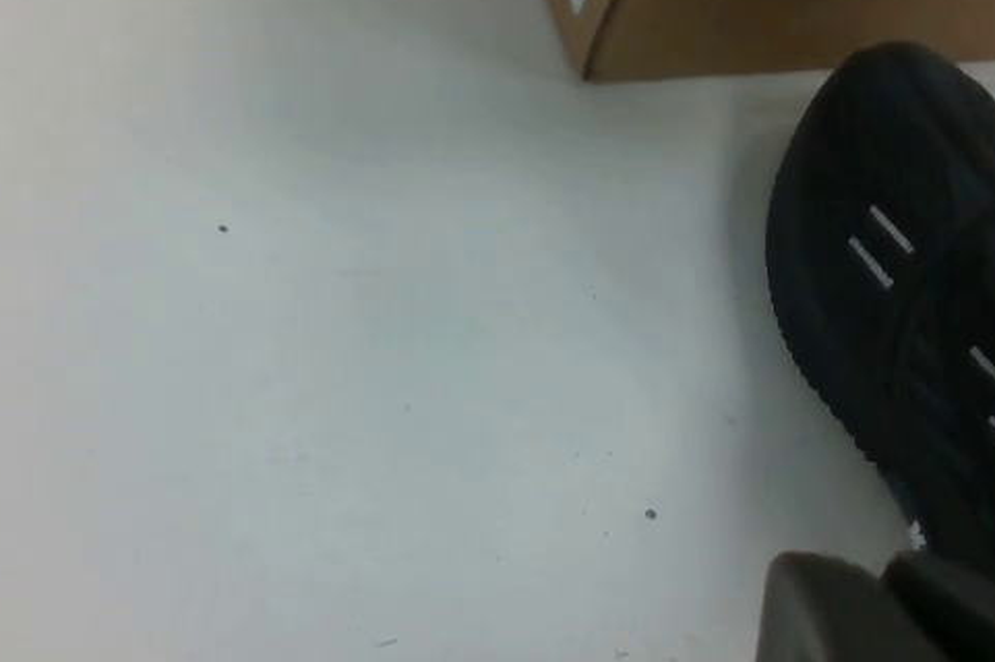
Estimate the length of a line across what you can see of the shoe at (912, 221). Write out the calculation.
Real span ≈ 15.2 cm
Edge pixels: (912, 44), (912, 499)
Span in pixels = 499 - 44 = 455 px
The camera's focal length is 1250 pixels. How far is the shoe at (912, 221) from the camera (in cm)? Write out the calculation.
Depth = focal length · real span / span in pixels = 1250 · 15.2 / 455 = 41.8 cm
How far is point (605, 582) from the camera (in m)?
0.368
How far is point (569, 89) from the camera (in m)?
0.458
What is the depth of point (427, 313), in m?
0.402
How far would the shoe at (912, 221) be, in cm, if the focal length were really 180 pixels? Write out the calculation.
Depth = focal length · real span / span in pixels = 180 · 15.2 / 455 = 6.0 cm
